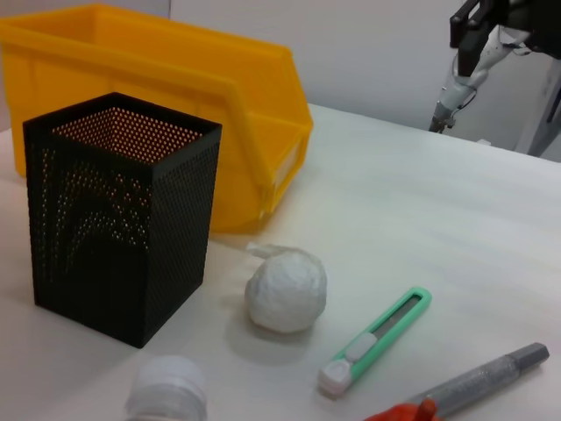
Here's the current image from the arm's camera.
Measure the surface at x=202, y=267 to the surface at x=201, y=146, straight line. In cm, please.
9.2
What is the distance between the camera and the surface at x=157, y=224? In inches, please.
10.2
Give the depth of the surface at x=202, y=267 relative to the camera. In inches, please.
13.2
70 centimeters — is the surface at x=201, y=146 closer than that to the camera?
Yes
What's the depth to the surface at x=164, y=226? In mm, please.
266
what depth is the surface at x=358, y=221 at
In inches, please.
18.1
